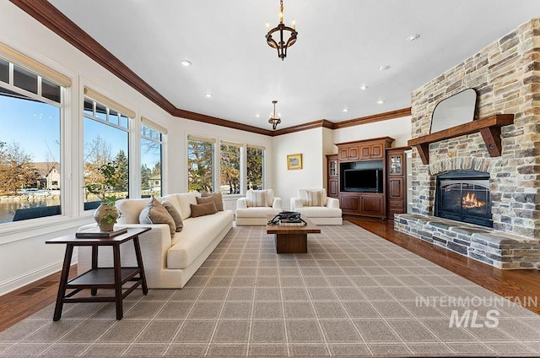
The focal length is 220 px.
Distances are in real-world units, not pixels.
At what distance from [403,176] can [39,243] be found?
6.75 meters

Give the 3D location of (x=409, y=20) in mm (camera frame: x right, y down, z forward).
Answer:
(1649, -1868, 2619)

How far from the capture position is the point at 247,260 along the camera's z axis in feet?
9.96

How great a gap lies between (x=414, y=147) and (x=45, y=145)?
5965mm

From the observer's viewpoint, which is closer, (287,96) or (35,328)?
(35,328)

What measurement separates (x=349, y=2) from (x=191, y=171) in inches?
208

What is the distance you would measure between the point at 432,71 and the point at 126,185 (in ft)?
19.2

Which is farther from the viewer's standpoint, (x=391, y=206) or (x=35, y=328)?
(x=391, y=206)

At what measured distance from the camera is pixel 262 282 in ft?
7.82

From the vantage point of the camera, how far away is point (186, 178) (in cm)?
603

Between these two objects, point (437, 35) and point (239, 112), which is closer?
point (437, 35)

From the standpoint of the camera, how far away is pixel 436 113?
160 inches

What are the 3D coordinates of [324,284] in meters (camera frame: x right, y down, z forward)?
(0.57, 1.10, 2.33)

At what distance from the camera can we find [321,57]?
3428mm

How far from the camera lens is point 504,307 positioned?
1855 mm

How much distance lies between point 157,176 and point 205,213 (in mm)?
1920

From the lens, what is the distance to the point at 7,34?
7.12 ft

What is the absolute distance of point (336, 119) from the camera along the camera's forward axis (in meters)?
6.83

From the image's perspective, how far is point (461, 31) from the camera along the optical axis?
2828mm

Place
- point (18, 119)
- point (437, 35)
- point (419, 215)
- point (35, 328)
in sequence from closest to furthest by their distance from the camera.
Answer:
point (35, 328)
point (18, 119)
point (437, 35)
point (419, 215)

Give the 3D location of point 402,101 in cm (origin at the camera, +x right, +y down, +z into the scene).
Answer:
(318, -185, 531)

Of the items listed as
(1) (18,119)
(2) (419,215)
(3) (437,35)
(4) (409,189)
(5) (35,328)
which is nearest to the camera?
(5) (35,328)

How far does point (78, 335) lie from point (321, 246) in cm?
304
